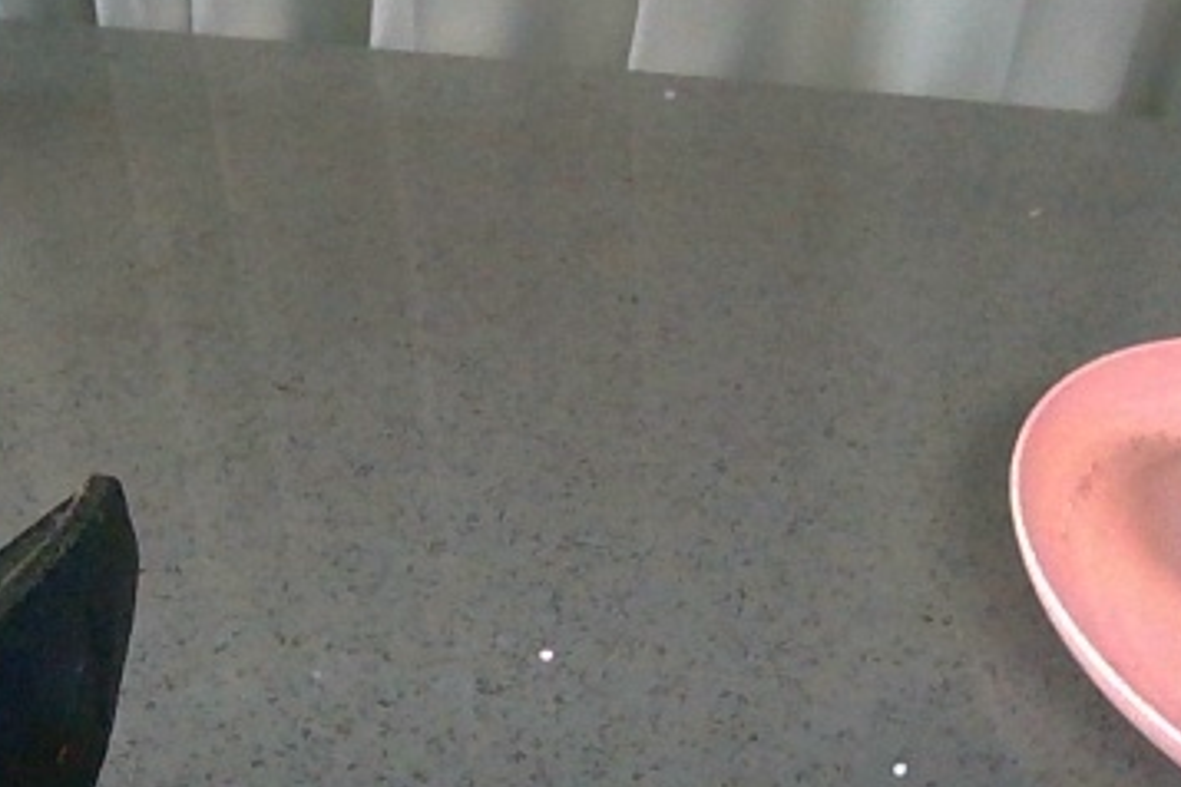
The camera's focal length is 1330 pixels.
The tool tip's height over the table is 234 millimetres.
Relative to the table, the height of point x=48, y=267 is 0 millimetres.
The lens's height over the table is 305 millimetres.
